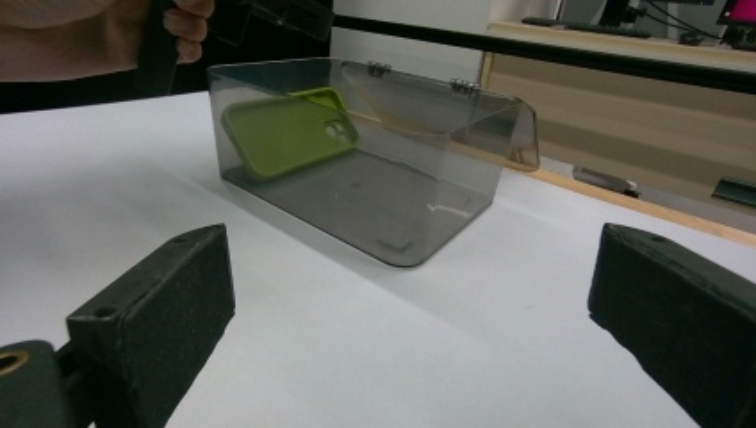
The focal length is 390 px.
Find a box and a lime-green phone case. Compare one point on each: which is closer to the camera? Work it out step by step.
Box: at (402, 214), depth ≈ 25.2 cm
Lime-green phone case: at (291, 131), depth ≈ 28.2 cm
Compare the depths: 25.2 < 28.2
Answer: box
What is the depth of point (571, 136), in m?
1.378
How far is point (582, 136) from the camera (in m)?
1.356
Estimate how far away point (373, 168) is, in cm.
24.9
